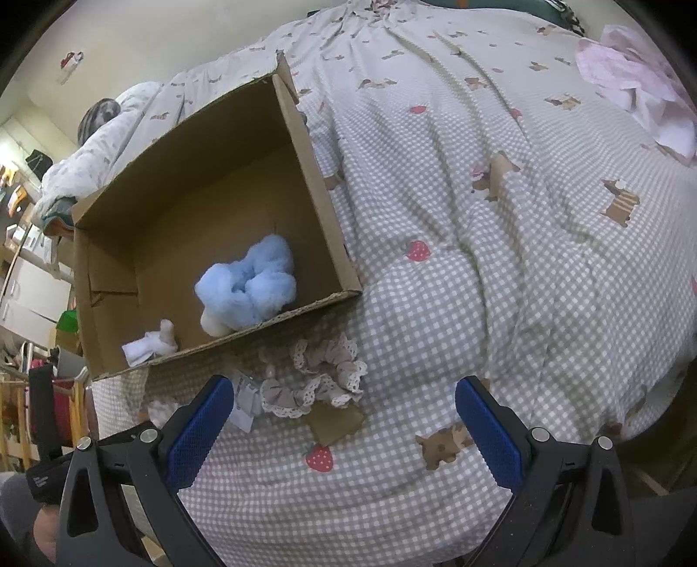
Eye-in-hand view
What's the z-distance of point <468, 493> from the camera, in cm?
13.3 cm

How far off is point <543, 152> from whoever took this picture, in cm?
19.0 cm

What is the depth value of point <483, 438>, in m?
0.078 m

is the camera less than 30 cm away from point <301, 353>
yes

